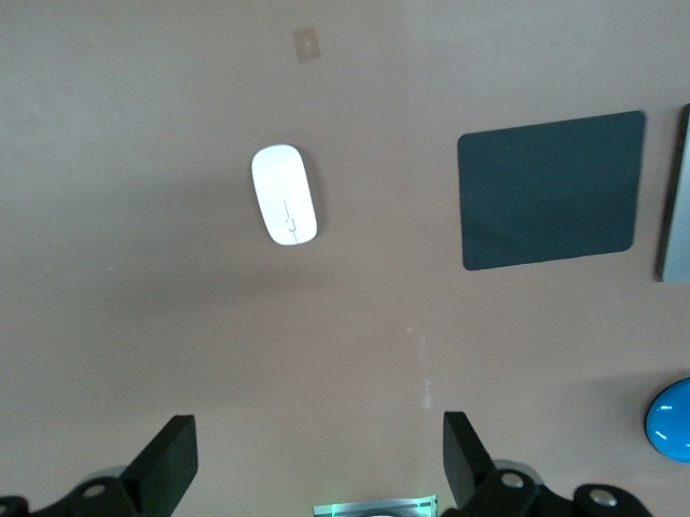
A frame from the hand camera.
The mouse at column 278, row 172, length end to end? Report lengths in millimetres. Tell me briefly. 113 mm end to end.
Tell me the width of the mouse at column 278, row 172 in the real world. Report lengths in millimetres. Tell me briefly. Around 58 mm, I'd say.
